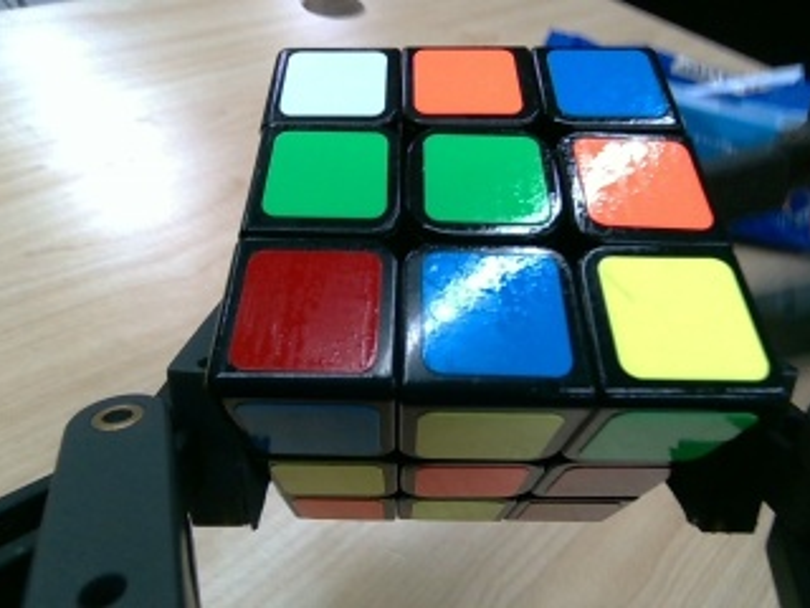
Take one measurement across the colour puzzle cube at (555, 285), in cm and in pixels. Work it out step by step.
True size ≈ 6.2 cm
Edges: (229, 285), (742, 285)
Size in pixels = 742 - 229 = 513 px
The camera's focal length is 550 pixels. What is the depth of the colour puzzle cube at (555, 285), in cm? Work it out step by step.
Depth = focal length × true size / size in pixels = 550 × 6.2 / 513 = 6.6 cm
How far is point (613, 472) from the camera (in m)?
0.08
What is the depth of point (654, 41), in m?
0.45
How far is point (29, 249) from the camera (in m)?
0.23
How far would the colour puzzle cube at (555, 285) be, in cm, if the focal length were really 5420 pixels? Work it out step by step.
Depth = focal length × true size / size in pixels = 5420 × 6.2 / 513 = 65.5 cm
